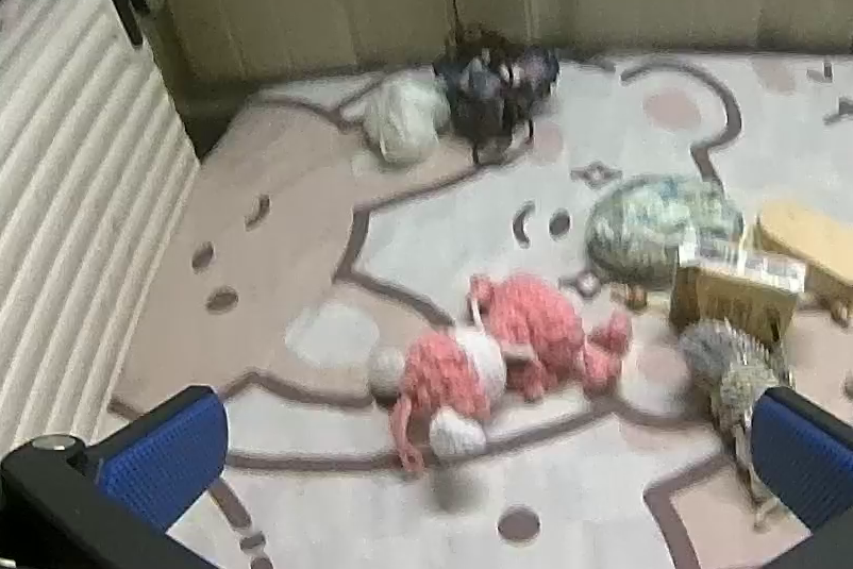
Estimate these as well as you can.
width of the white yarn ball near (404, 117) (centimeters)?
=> Around 6.8 cm across.
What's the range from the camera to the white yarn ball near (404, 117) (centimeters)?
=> The camera is 57.8 cm from the white yarn ball near (404, 117).
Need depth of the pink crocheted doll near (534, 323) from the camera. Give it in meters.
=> It's 0.433 m away.
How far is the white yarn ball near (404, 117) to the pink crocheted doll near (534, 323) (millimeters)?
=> I get 214 mm.
